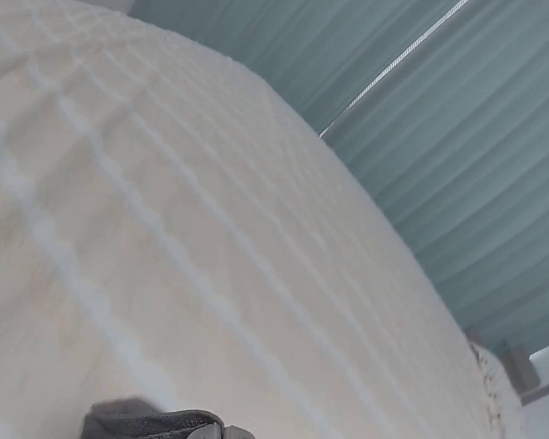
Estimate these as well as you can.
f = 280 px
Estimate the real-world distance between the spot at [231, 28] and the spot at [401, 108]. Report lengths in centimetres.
The distance is about 101.3 centimetres.
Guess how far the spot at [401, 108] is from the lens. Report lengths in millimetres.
Estimated at 1347 millimetres.
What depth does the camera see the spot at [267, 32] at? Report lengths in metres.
Approximately 1.473 metres.
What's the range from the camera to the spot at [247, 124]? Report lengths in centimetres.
I'd say 52.6 centimetres.
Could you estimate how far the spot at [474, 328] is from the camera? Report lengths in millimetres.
The spot at [474, 328] sits about 1404 millimetres away.
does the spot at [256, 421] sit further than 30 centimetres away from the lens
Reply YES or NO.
NO
